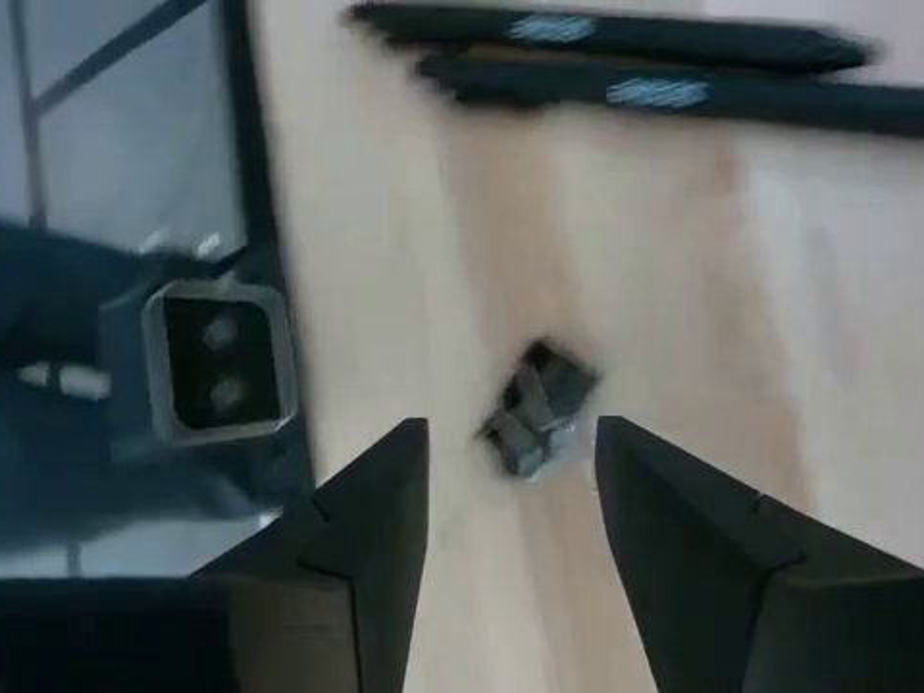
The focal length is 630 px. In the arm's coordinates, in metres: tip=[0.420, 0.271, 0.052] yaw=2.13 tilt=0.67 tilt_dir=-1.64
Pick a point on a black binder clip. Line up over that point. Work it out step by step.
Black binder clip: at (530, 407)
Spot straight below the gripper: (625, 421)
Offset right in the picture ~ -0.020 m
Offset up in the picture ~ 0.003 m
Picture right, in the arm's axes = (cos(yaw), sin(yaw)) = (cos(2.13), sin(2.13)) = (-0.531, 0.848)
Picture up, in the arm's axes = (-sin(yaw), cos(yaw)) = (-0.848, -0.531)
Move = offset right * picture right + offset up * picture up = -0.020 * (-0.531, 0.848) + 0.003 * (-0.848, -0.531) = (0.008, -0.019) m
New position = tip + move = (0.420, 0.271) + (0.008, -0.019) = (0.428, 0.252) m
Length of the move = sqrt(0.008**2 + (-0.019)**2) = 0.021 m
Lined up before the move (within 0.02 m)? 0.021 >= 0.02, so no
